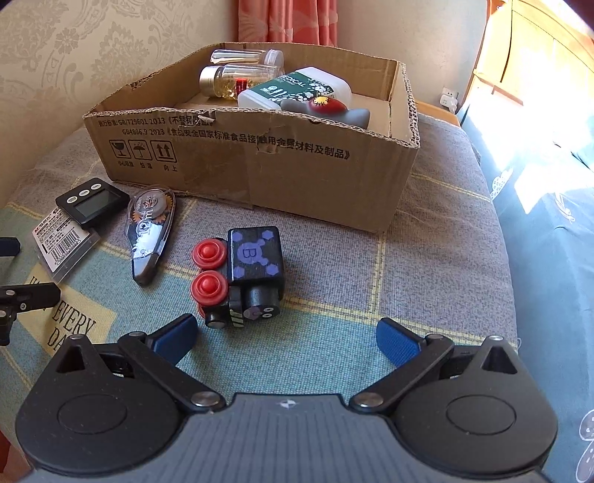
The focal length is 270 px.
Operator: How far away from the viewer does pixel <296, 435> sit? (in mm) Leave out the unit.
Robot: 44
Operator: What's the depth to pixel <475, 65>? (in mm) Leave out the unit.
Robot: 774
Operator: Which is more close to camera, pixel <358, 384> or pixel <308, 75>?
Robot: pixel <358, 384>
